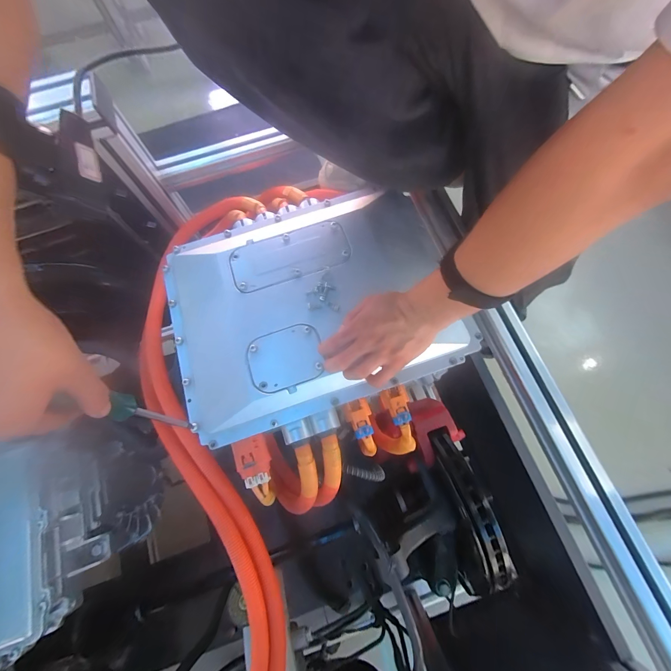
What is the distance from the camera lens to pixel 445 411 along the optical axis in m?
0.505

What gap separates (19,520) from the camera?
362 mm

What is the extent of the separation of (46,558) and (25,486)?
0.090 m

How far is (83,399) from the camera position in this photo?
220 mm

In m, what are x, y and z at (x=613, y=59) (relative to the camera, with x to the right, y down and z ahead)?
(0.247, -0.244, 0.267)

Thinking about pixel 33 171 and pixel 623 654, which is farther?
pixel 623 654

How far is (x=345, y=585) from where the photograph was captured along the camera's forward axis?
67.7cm

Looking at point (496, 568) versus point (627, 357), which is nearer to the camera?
point (496, 568)

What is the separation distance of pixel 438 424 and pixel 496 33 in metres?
0.475

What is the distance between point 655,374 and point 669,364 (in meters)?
0.060

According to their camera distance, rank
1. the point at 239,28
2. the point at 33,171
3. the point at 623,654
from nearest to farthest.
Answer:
the point at 33,171 < the point at 239,28 < the point at 623,654

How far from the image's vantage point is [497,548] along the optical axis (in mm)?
419

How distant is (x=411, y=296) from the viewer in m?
0.343

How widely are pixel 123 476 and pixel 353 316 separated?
0.486 metres

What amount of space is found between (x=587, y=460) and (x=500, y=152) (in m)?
0.377

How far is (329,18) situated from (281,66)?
0.047 meters

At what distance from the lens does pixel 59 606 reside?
34.8 centimetres

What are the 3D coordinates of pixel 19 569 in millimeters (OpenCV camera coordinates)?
(-364, 270, 346)

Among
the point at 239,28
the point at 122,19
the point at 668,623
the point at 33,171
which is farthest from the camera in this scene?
the point at 122,19

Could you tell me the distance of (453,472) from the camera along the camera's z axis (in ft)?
1.501

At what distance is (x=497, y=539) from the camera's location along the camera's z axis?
0.421 meters

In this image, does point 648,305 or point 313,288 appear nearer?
point 313,288

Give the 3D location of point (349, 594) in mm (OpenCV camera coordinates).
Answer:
(31, 572, 663)
